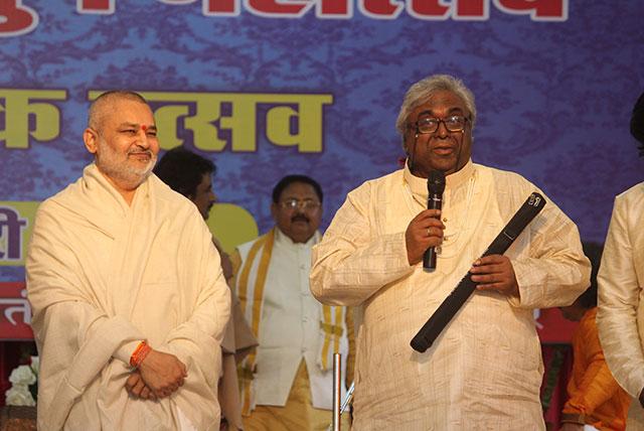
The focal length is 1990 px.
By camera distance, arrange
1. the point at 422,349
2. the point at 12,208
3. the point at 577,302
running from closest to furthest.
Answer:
the point at 422,349
the point at 577,302
the point at 12,208

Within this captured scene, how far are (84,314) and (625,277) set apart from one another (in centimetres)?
181

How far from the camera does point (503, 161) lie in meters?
10.7

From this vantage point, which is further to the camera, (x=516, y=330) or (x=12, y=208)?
(x=12, y=208)

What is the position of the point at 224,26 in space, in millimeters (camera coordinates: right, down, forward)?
(-516, -1003, 10598)

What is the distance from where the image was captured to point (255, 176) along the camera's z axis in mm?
10655

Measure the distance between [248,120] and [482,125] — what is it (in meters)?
1.26

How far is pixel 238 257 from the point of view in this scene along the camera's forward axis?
1058cm

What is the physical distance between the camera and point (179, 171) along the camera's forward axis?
9.36 meters

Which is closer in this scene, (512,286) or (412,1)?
(512,286)

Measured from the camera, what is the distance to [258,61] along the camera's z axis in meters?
10.6

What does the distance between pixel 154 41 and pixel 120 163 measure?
3462 mm

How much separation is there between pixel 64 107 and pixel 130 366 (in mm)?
4007

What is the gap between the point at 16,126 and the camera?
10.5 m

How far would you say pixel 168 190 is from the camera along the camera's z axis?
748 cm

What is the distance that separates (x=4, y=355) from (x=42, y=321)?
12.9ft

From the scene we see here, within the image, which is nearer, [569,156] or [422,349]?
[422,349]

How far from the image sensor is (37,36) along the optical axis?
1052 cm

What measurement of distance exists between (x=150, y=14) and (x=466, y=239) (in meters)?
4.50

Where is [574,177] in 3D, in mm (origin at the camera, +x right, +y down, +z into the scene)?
(1350, -202, 10678)

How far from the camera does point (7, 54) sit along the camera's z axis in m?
10.5

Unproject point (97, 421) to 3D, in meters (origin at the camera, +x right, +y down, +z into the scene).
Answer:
(-0.76, 0.69, 6.71)

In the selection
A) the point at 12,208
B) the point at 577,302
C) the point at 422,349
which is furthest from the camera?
the point at 12,208
